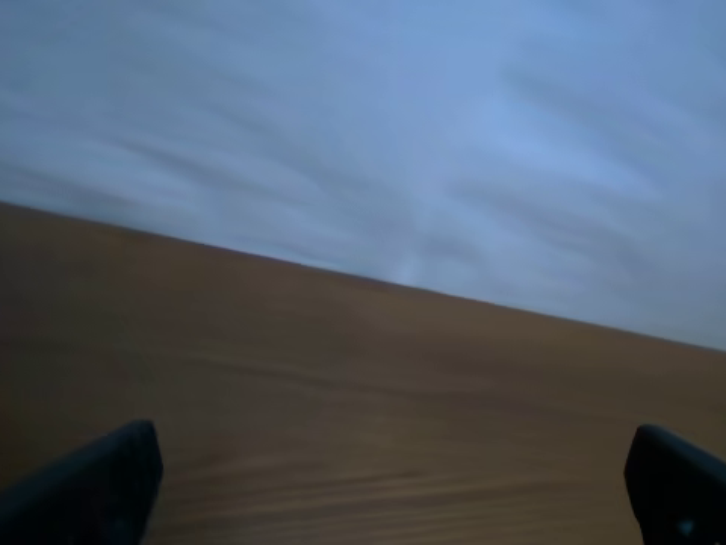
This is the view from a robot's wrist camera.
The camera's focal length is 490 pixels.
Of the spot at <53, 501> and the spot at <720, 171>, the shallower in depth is the spot at <53, 501>.
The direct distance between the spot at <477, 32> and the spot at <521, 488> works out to 46 cm.
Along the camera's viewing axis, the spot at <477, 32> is 47 cm out.
